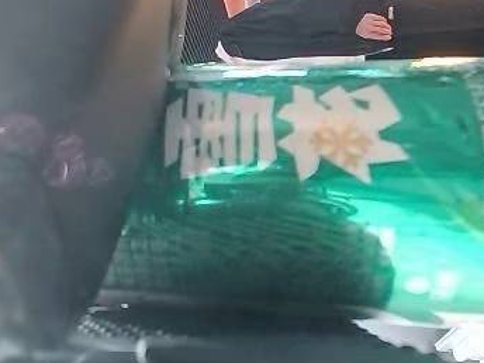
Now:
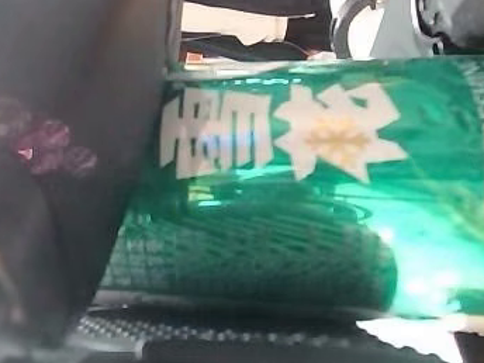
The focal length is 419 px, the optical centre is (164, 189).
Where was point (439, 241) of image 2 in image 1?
moved
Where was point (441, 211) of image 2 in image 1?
moved
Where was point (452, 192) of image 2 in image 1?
moved
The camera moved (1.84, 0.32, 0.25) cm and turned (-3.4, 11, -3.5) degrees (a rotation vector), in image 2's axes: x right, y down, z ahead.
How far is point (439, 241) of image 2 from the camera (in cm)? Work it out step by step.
Match in image 1: it moved, so can't triangulate
Estimated depth ≈ 7.3 cm
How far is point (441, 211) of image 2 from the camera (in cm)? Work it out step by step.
Match in image 1: it moved, so can't triangulate
Estimated depth ≈ 7.2 cm
